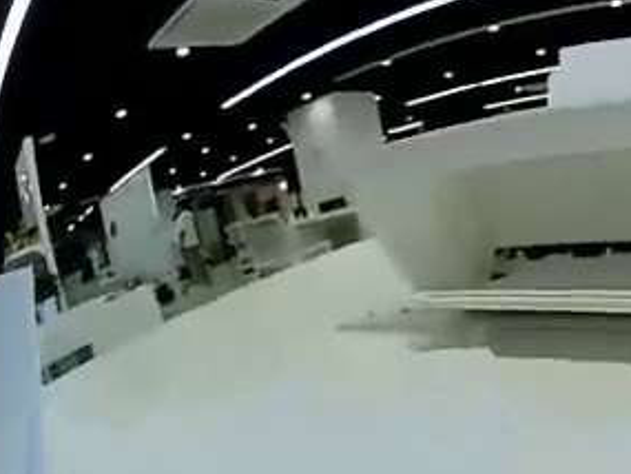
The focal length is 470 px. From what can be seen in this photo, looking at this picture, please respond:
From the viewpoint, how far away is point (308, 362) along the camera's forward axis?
352 mm

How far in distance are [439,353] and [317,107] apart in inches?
232.93

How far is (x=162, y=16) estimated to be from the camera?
3.100 meters

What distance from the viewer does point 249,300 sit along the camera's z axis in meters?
0.746

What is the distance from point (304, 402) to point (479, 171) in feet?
0.685

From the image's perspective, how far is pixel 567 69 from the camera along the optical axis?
1.795ft

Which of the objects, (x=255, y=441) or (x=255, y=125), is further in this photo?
(x=255, y=125)

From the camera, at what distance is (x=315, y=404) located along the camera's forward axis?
0.269 meters

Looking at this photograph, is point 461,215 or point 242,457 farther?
point 461,215

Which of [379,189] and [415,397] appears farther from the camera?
[379,189]

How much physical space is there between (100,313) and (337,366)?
6.300 feet

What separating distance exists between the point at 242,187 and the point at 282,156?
67.6cm

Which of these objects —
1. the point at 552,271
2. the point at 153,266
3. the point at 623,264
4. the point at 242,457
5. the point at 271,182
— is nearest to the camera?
the point at 242,457

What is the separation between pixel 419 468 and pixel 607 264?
0.843 feet

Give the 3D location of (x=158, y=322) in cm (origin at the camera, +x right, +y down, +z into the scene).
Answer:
(-74.7, 34.7, 207.5)

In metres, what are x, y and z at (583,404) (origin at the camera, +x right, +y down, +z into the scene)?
(0.121, 0.074, 0.177)

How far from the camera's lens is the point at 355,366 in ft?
1.030

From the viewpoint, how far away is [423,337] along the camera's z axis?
333 millimetres

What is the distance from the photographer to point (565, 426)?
16.4 cm

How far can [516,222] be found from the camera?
37.0cm

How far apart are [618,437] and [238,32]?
4.026 m

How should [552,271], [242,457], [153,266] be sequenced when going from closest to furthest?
[242,457] < [552,271] < [153,266]

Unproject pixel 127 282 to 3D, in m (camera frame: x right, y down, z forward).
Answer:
(-1.268, 0.223, 2.933)
